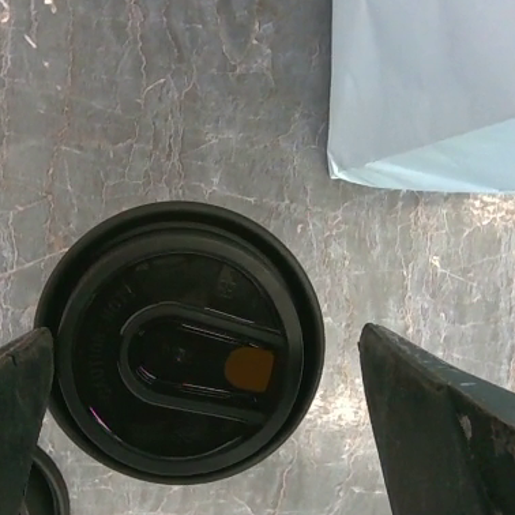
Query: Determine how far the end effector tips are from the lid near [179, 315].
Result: 1.0 centimetres
